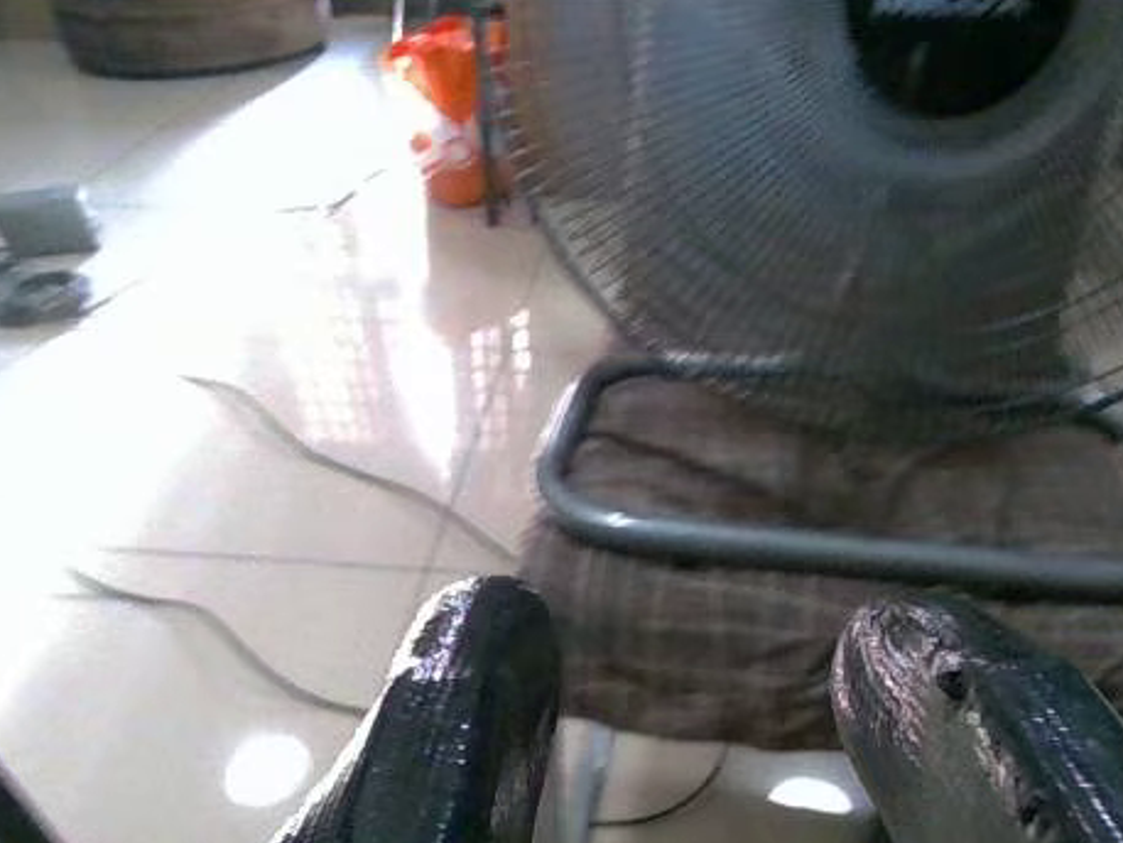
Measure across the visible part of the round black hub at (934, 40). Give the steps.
True size ≈ 8.7 cm
Edge pixels: (854, 40), (1060, 40)
Size in pixels = 1060 - 854 = 206 px
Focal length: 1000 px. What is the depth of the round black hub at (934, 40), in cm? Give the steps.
Depth = focal length * true size / size in pixels = 1000 * 8.7 / 206 = 42.2 cm
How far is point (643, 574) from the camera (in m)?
0.579
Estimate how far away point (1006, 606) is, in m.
0.559
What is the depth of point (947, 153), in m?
0.455
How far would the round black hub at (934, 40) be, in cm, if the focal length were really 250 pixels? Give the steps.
Depth = focal length * true size / size in pixels = 250 * 8.7 / 206 = 10.6 cm
